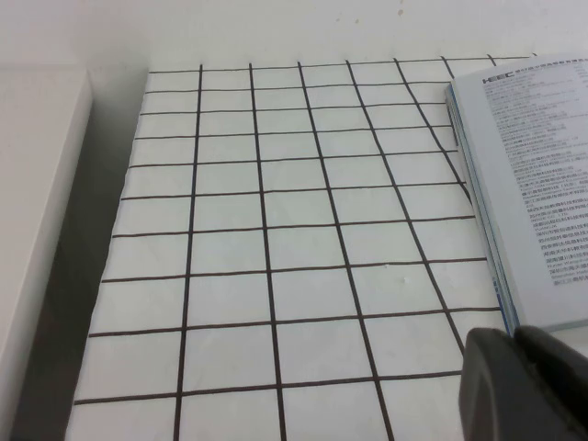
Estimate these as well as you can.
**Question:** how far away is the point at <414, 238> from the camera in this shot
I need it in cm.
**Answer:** 37.2 centimeters or so.

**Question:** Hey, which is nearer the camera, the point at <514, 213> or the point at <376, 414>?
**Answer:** That's the point at <376, 414>.

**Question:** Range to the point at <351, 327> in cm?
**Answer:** I'd say 31.3 centimeters.

